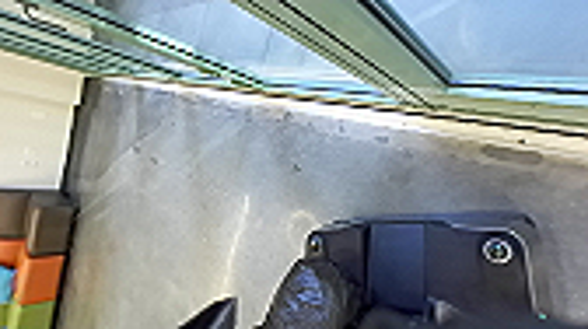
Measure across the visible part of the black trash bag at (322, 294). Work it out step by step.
Real span ≈ 22.2 cm
Edges: (278, 294), (358, 294)
Span in pixels = 358 - 278 = 80 px
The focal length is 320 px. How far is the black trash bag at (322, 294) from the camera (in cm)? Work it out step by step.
Distance from the camera = focal length · real span / span in pixels = 320 · 22.2 / 80 = 88.8 cm
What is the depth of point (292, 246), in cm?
148.9
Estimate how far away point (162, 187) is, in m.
2.353
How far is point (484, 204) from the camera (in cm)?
100.1
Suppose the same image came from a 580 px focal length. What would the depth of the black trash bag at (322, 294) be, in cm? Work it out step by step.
Distance from the camera = focal length · real span / span in pixels = 580 · 22.2 / 80 = 160.9 cm
